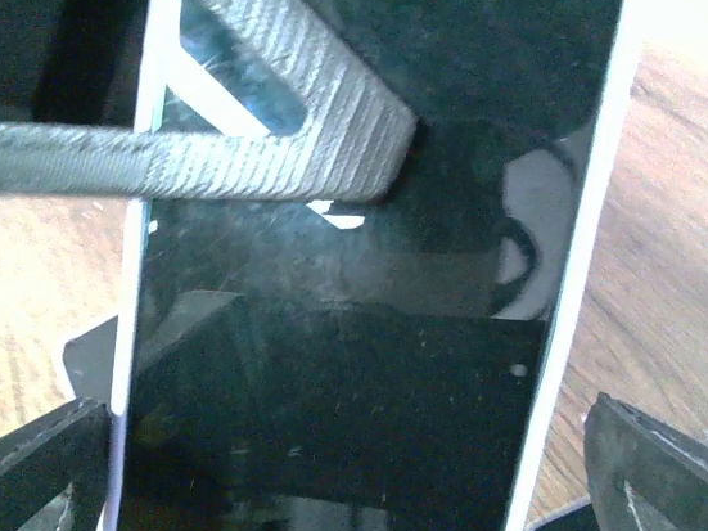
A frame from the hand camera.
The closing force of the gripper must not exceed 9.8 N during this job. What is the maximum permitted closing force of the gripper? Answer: 9.8 N
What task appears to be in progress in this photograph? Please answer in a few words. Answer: Gripping or handling a phone
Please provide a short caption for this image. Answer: Dark-screened phone between gripper fingers
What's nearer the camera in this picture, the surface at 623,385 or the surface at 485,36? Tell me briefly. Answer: the surface at 485,36
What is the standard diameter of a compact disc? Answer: 12 centimetres
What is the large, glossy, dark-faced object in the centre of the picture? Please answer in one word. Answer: Phone
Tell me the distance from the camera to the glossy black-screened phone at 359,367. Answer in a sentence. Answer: It's roughly 8.7 centimetres from the lens.
